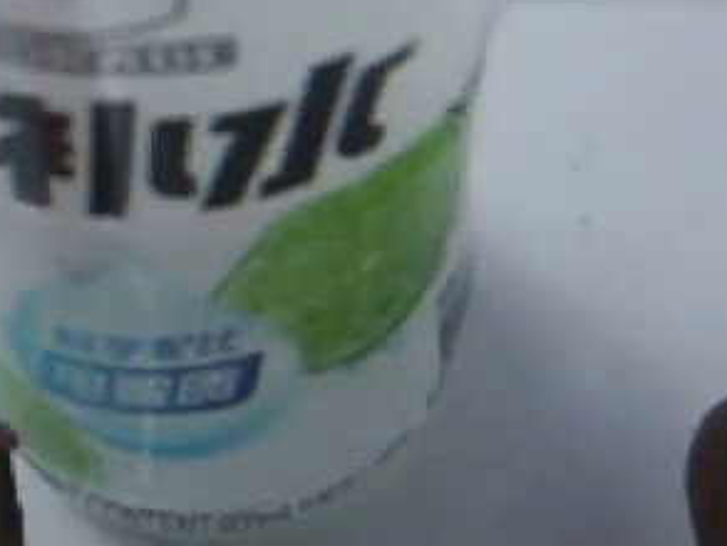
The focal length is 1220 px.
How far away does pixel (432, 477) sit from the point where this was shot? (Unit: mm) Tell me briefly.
Roughly 185 mm from the viewpoint.
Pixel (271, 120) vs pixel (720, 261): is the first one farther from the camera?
no
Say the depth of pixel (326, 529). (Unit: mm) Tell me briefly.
Roughly 180 mm from the viewpoint.
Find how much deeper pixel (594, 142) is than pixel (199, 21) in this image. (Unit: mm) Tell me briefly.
138 mm farther.
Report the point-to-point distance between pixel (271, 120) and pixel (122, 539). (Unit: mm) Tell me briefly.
Around 107 mm, point to point.
